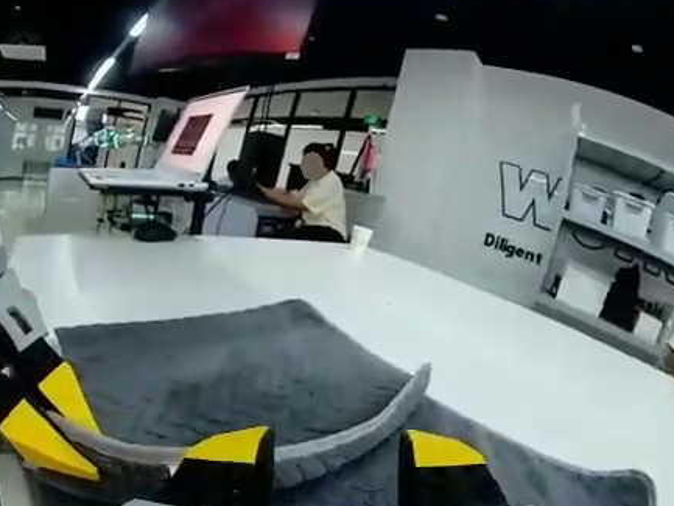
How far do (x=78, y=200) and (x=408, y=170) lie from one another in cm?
344.2

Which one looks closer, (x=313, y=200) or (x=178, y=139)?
(x=178, y=139)

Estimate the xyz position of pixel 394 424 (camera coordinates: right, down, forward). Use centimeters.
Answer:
(4.5, 12.9, 22.3)

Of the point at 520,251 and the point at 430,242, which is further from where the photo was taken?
the point at 430,242

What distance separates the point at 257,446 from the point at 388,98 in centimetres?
405.9

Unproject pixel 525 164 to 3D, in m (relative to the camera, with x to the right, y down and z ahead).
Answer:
(1.563, -0.769, 2.350)

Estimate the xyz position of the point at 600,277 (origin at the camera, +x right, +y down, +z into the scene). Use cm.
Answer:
(179.1, 12.0, 170.3)

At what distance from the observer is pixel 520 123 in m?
2.343

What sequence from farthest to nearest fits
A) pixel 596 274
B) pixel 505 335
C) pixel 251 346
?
pixel 596 274 → pixel 505 335 → pixel 251 346

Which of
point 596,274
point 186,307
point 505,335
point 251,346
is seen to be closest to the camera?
point 251,346

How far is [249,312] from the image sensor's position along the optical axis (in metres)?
0.376

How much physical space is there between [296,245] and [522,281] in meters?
2.191

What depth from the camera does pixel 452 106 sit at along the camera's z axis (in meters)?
2.567

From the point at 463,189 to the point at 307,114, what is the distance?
103.68 inches

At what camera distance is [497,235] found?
2508 millimetres

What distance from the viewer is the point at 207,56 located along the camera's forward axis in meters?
0.622

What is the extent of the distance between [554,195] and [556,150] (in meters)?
0.388

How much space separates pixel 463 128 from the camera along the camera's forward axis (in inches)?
99.74

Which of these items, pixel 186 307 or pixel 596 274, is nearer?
pixel 186 307

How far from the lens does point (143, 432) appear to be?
6.12 inches

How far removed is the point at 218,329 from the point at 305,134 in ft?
14.352

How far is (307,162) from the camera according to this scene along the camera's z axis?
233.1 centimetres

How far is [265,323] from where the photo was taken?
35.6 centimetres
